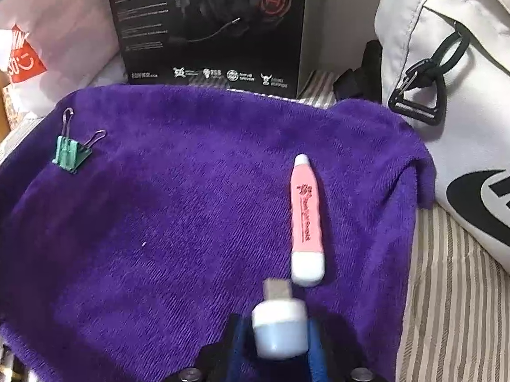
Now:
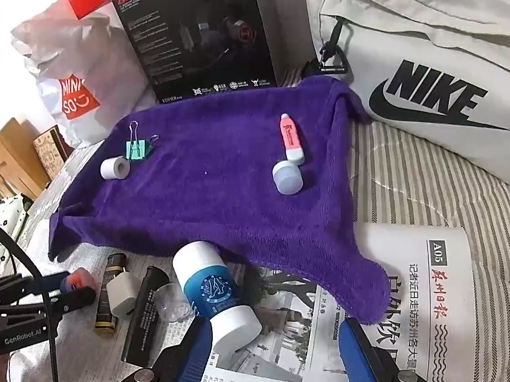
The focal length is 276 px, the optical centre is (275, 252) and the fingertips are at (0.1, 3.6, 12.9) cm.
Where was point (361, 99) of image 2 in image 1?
[437, 173]
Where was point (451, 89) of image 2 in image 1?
out of view
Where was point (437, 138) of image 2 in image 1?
out of view
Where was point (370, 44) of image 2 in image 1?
[499, 98]
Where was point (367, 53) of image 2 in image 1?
[490, 113]
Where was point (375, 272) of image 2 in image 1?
out of view
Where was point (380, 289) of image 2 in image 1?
out of view
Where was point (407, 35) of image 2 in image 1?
out of view
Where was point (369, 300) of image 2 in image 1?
out of view
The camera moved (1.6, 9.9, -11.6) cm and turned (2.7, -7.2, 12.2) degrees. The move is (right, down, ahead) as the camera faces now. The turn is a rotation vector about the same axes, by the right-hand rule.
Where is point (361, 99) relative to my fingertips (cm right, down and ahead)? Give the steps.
Same point in image 1: (437, 173)
Lens distortion: large, but it mostly cancels out here
Corrected for the turn = (437, 173) rotated by (-2.7, 7.2, -12.2) degrees = (463, 143)
Disparity in x = 463 - 361 = 102 px
Pixels from centre = 463 - 275 = 188 px
Depth = (focal length * move right - pixels from centre * move ahead) / disparity = (276 * 1.6 - 188 * (-11.6)) / 102 = (441.6 - (-2180.8)) / 102 = 2622.4 / 102 = 25.7 cm
Right of the camera ~ 9.3 cm
Down from the camera ~ -16.7 cm
Offset = (right, down, depth) - fingertips = (9.3, -16.7, 25.7) - (0.1, 3.6, 12.9) = (9.2, -20.3, 12.8) cm
Between the fingers? no
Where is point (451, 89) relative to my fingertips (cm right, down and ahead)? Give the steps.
Same point in image 1: out of view, so can't triangulate
Depth by eye ~ 17.1 cm
Right of the camera ~ 15.2 cm
Down from the camera ~ -14.2 cm
Offset = (right, down, depth) - fingertips = (15.2, -14.2, 17.1) - (0.1, 3.6, 12.9) = (15.1, -17.8, 4.2) cm
Between the fingers? no
